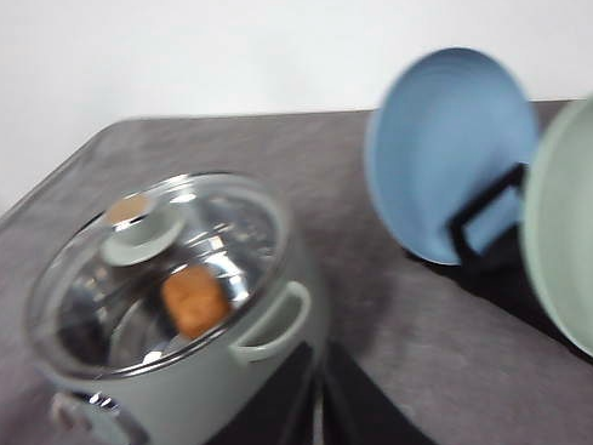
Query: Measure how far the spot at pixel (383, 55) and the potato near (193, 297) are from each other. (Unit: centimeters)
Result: 47.1 cm
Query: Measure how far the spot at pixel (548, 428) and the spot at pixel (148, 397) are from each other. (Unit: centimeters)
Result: 29.3 cm
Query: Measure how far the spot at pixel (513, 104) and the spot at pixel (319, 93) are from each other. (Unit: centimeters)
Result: 39.4 cm
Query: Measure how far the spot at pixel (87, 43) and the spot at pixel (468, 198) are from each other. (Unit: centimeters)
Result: 80.0 cm
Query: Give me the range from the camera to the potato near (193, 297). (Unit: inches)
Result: 19.1 in
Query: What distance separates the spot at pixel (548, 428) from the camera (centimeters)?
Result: 39.8 cm
